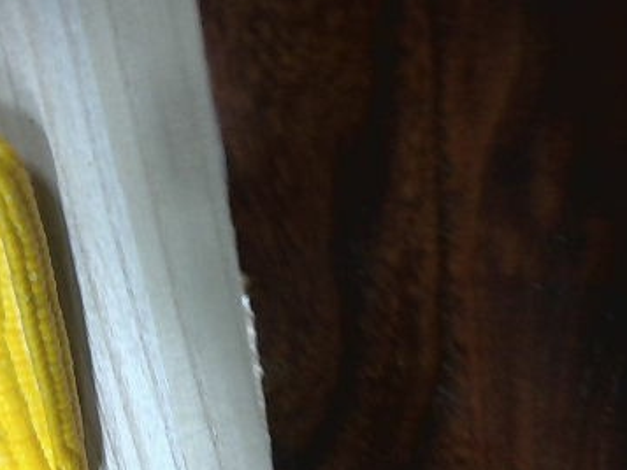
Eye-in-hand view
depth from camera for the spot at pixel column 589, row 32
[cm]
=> 20.4 centimetres
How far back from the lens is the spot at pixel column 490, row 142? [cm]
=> 20.7 centimetres
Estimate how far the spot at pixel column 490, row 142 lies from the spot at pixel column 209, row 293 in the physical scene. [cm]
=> 13.5 centimetres
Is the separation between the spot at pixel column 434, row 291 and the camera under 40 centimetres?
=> yes
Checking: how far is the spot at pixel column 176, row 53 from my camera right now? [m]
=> 0.281 metres
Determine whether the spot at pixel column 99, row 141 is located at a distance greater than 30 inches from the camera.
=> no
